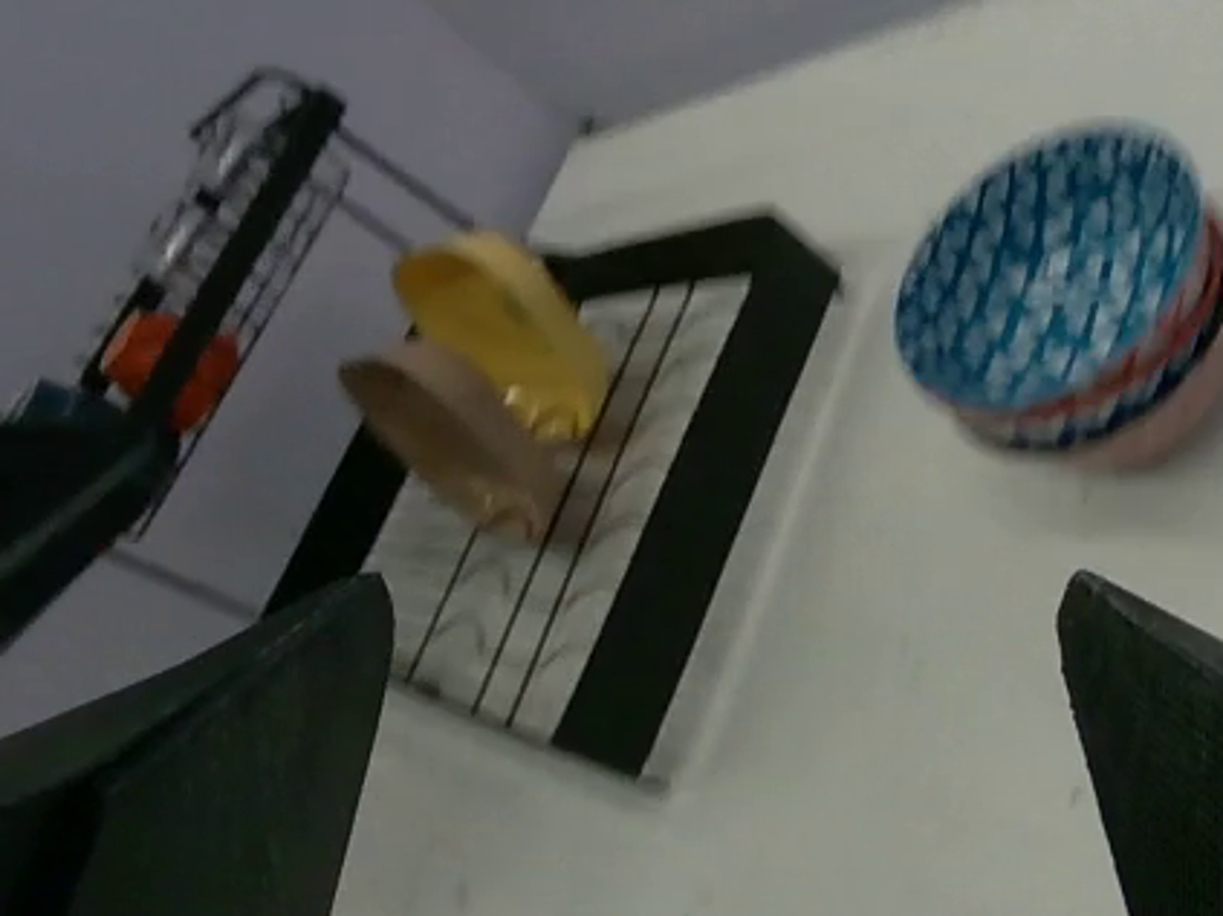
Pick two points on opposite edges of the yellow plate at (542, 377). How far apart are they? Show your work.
True size: about 14.3 cm
Edges: (427, 248), (601, 405)
Apparent size = sqrt((601 - 427)^2 + (405 - 248)^2) = 234 px
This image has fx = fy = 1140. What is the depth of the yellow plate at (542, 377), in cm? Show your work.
Distance from the camera = focal length * true size / apparent size = 1140 * 14.3 / 234 = 69.7 cm
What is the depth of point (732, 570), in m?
0.56
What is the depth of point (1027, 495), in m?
0.46
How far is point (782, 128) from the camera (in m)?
0.75
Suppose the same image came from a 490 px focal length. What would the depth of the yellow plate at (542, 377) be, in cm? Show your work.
Distance from the camera = focal length * true size / apparent size = 490 * 14.3 / 234 = 29.9 cm
